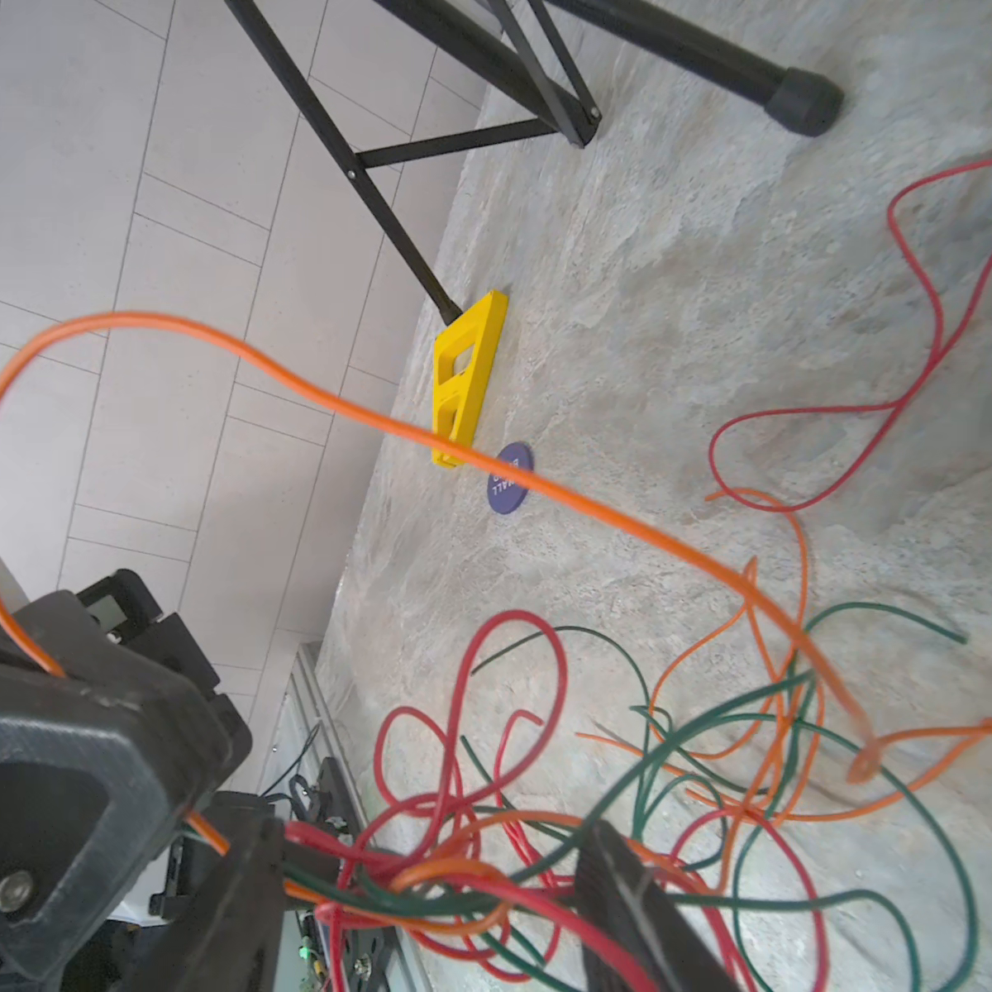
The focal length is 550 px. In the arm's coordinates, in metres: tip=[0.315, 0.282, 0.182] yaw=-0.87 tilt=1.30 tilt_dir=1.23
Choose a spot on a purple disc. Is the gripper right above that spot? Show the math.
Purple disc: pixel (501, 498)
Going straight down, the gripper lands at: (924, 858)
Gap right in the image ≈ -0.181 m
Gap up in the image ≈ 0.215 m
Image right, in the arm's axes = (cos(yaw), sin(yaw)) = (cos(-0.87), sin(-0.87)) = (0.645, -0.764)
Image up, in the arm's axes = (-sin(yaw), cos(yaw)) = (0.764, 0.645)
Move = gap right × image right + gap up × image up = -0.181 × (0.645, -0.764) + 0.215 × (0.764, 0.645) = (0.048, 0.277) m
Goal = tip + move = (0.315, 0.282) + (0.048, 0.277) = (0.363, 0.559) m
Length of the move = √(0.048² + 0.277²) = 0.281 m
Lined up (within 0.02 m)? 0.281 ≥ 0.02, so no
